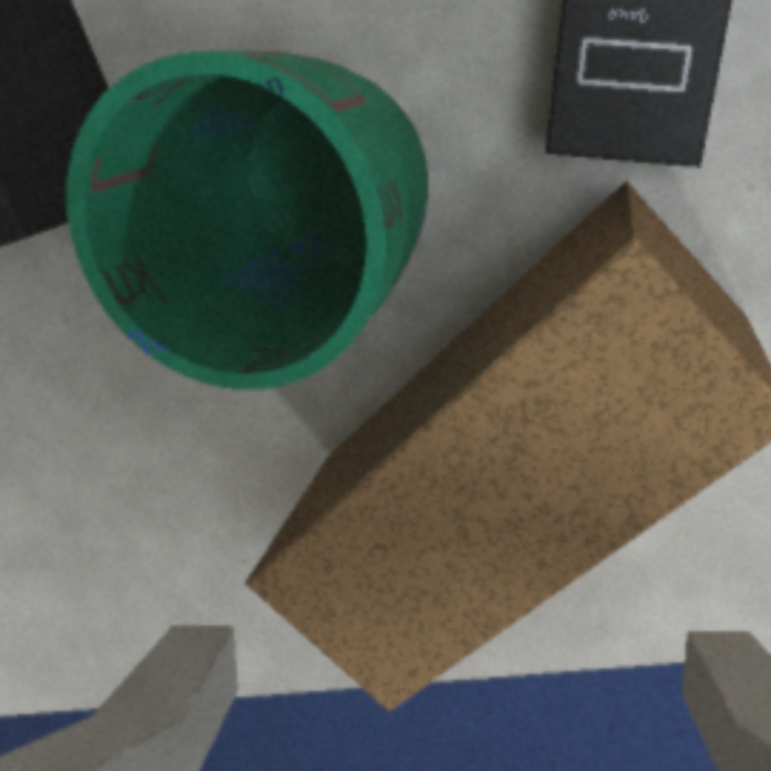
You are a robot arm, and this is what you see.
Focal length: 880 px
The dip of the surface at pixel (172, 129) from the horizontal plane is 88 deg.
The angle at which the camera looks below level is 65 deg.
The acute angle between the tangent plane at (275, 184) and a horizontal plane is 0 deg.
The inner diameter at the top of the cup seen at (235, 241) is 4.9cm.
